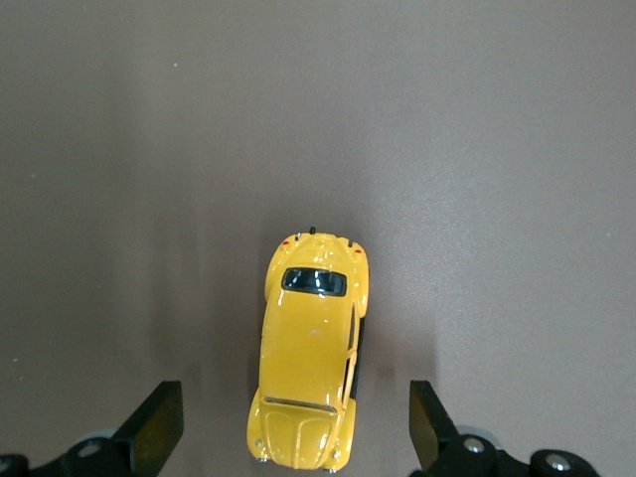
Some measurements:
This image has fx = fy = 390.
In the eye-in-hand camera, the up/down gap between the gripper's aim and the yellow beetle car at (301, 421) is 0.012m down.
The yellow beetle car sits 0.159m from the camera.
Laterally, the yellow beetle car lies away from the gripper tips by 0.002m to the right.
